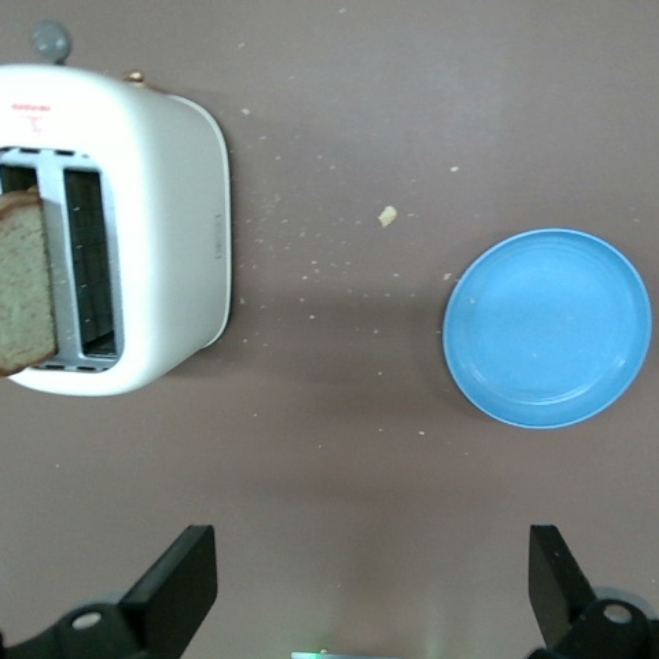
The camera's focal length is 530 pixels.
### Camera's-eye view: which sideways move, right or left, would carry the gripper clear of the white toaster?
right

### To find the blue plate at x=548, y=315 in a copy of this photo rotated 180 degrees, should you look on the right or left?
left

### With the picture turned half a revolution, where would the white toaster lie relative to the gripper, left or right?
right

